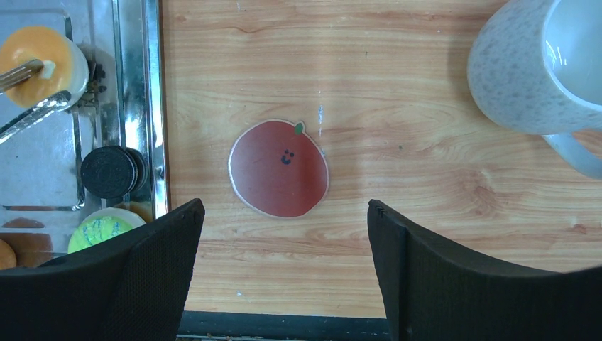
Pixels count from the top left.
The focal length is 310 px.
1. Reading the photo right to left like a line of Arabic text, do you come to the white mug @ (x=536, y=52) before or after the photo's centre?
before
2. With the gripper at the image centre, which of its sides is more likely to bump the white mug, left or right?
right
